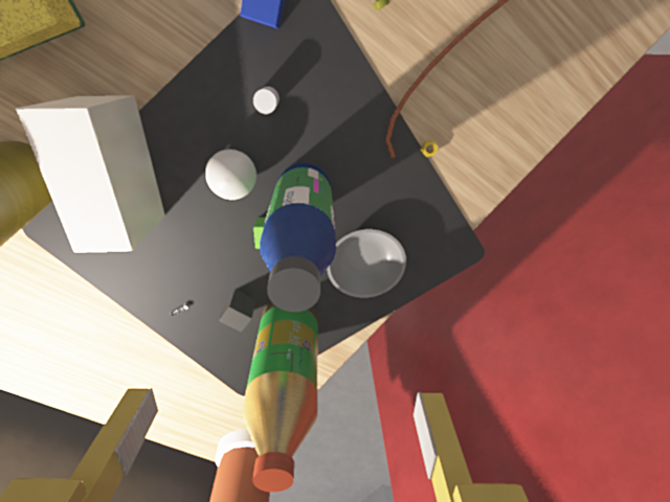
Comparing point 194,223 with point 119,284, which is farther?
point 119,284

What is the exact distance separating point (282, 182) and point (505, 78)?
212 mm

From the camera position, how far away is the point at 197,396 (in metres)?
0.490

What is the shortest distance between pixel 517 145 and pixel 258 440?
0.345 m

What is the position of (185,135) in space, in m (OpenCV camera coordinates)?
(-0.133, -0.103, 0.324)

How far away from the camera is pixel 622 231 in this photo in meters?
0.611

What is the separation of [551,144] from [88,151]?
1.278 ft

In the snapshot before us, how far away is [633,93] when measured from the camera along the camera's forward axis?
2.426 feet

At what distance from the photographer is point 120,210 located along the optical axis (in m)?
0.281

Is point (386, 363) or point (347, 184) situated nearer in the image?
point (347, 184)

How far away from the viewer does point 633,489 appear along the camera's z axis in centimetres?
43.5

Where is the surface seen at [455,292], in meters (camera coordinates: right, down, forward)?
(0.295, 0.101, 0.889)

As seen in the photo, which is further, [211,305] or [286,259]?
[211,305]

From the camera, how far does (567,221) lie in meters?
0.716

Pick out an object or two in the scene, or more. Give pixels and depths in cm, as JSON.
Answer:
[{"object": "bowl", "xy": [366, 264], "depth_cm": 39.3}, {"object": "cap", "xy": [266, 99], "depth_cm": 29.0}, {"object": "nut", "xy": [432, 151], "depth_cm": 33.6}, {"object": "cube", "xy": [263, 12], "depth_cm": 26.0}, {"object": "box", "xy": [96, 169], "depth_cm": 26.4}, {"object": "bottle", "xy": [298, 236], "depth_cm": 22.5}]

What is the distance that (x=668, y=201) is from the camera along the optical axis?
1.879ft

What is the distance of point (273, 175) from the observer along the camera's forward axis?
34.5 centimetres

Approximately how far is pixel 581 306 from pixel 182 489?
704 millimetres
